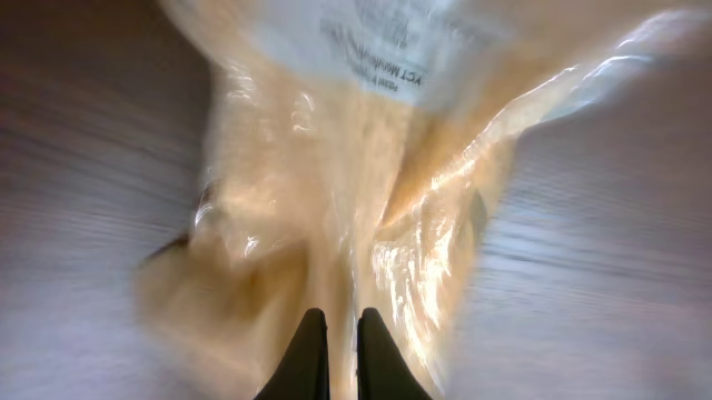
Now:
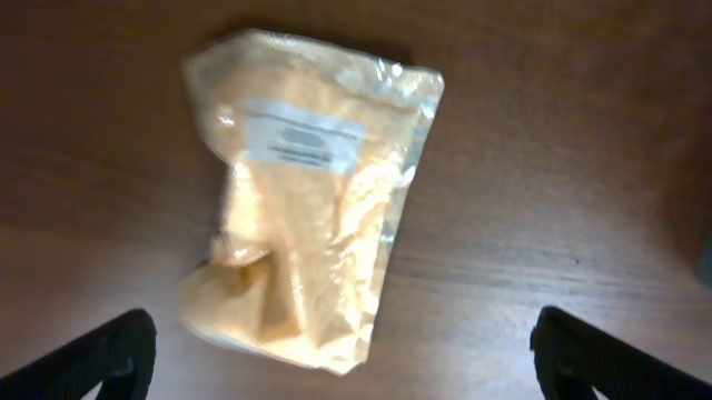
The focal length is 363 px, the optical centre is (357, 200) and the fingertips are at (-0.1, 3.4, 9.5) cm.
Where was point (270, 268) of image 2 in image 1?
[296, 276]
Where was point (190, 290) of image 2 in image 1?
[154, 292]
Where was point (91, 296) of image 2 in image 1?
out of view
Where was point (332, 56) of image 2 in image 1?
out of view
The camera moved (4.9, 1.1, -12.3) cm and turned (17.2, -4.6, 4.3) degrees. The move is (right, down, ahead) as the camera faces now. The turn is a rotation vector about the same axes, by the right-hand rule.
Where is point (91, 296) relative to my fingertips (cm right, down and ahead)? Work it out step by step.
Same point in image 1: out of view, so can't triangulate
Depth ≈ 25.2 cm
Right of the camera ≈ -18.7 cm
Down from the camera ≈ 6.7 cm
Offset = (right, down, depth) − fingertips = (-18.7, 6.7, 25.2) − (-0.1, 3.4, 9.5) = (-18.6, 3.3, 15.7) cm
Would closing now pinch that exact spot? no
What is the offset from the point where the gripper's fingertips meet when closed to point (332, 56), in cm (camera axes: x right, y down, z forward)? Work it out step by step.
Same point in image 1: out of view, so can't triangulate
Depth ≈ 20.4 cm
Right of the camera = (x − centre x) × depth ÷ focal length = (332 − 357) × 20.4 ÷ 363 = -1.4 cm
Down from the camera = (y − centre y) × depth ÷ focal length = (56 − 200) × 20.4 ÷ 363 = -8.1 cm
Offset = (right, down, depth) − fingertips = (-1.4, -8.1, 20.4) − (-0.1, 3.4, 9.5) = (-1.3, -11.5, 10.9) cm
Would closing now pinch that exact spot? no
